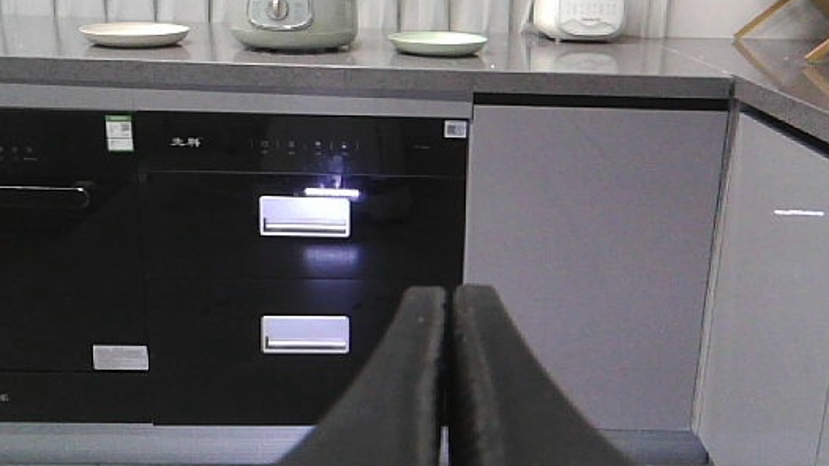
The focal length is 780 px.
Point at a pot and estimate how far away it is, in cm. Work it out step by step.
Location: (275, 15)
Opposite edges: (228, 10), (356, 16)
Span in the image = √((356 - 228)² + (16 - 10)²) = 128 px
True span ≈ 23.9 cm
Depth = focal length × true span / span in the image = 780 × 23.9 / 128 = 145.6 cm
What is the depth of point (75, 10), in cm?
194.2
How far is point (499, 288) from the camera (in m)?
1.475
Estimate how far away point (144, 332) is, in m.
1.481
